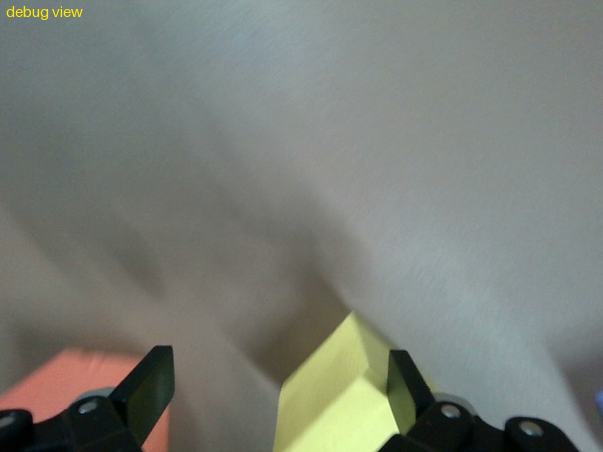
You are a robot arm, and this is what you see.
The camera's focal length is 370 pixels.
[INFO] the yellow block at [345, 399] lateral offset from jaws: Right: 2.6 cm.
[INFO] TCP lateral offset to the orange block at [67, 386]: Left: 11.1 cm.
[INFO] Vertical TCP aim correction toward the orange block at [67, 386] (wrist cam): Down.
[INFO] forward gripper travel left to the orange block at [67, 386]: 1.9 cm.
